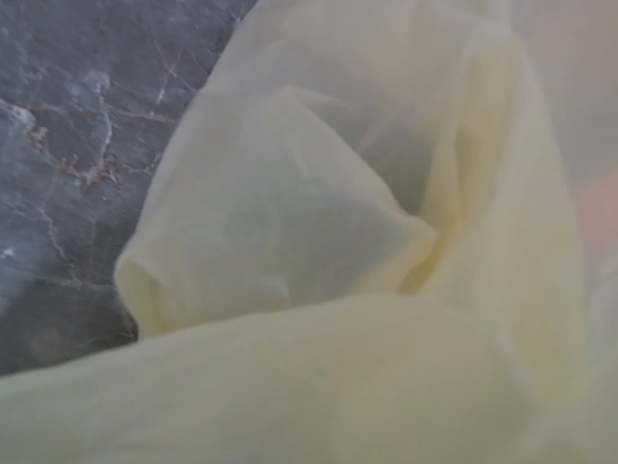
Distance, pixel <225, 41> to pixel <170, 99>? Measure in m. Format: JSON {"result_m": 0.024}
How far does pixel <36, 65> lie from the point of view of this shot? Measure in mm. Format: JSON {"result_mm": 81}
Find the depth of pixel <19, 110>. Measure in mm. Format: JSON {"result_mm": 81}
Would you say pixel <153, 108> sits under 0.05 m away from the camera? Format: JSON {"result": false}
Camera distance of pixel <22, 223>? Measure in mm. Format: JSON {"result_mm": 83}
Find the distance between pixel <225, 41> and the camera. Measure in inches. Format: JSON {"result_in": 3.9}
